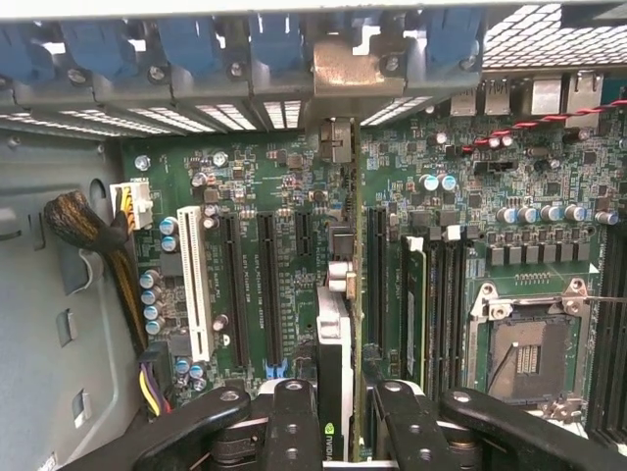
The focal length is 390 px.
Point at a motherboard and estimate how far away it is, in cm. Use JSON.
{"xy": [497, 223], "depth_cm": 22.3}
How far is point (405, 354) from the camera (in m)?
0.231
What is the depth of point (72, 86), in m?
0.099
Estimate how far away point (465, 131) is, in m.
0.212
